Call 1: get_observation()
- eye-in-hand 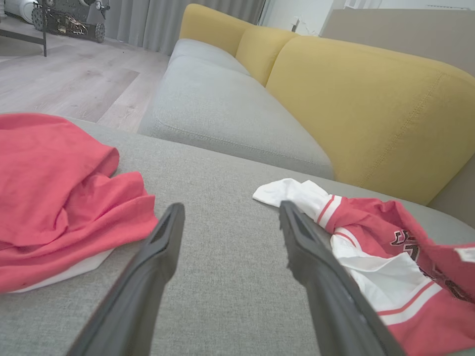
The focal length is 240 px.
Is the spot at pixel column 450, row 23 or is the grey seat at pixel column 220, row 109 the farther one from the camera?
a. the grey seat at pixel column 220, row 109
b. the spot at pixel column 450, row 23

b

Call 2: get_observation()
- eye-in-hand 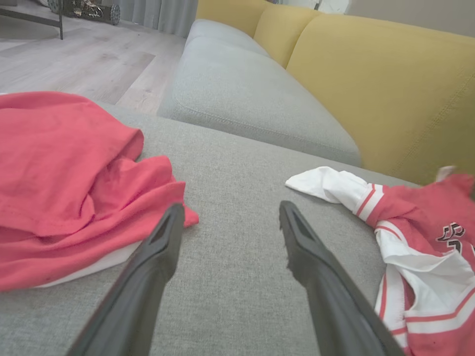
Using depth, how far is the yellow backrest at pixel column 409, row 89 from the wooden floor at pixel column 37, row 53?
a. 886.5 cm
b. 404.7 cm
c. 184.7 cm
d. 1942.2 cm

c

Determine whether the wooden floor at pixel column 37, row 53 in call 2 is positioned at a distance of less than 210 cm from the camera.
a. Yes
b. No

a

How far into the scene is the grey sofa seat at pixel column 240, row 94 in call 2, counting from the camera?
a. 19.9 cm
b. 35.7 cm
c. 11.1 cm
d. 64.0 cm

d

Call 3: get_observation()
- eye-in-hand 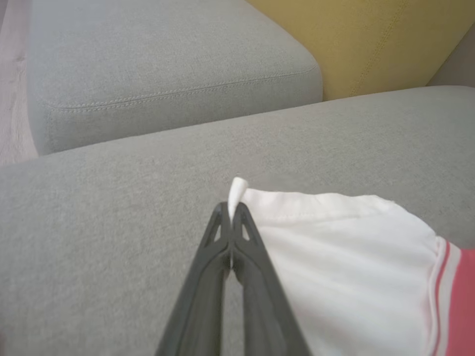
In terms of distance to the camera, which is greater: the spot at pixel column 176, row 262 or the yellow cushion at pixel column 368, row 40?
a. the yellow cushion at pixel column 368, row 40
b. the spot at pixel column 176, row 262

a

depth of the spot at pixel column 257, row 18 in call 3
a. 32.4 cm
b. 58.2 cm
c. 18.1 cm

b

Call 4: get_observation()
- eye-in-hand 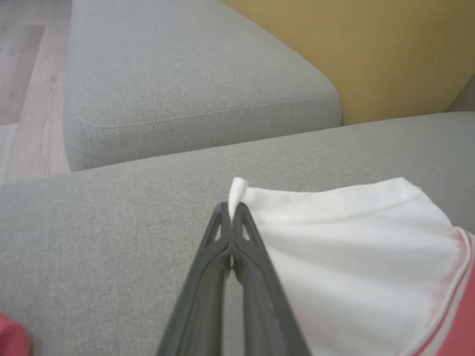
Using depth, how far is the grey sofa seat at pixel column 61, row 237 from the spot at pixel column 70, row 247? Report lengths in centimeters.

1.5 cm

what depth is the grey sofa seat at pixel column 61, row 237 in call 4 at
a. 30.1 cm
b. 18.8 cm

b

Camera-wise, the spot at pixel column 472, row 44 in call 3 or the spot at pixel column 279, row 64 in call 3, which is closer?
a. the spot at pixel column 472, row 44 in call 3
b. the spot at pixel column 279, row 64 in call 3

b

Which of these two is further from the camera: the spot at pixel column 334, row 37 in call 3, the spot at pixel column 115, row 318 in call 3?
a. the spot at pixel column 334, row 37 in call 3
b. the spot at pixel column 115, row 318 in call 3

a

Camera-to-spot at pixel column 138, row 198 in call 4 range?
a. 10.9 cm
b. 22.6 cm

b

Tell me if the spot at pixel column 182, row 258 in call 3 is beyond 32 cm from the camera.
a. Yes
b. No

b

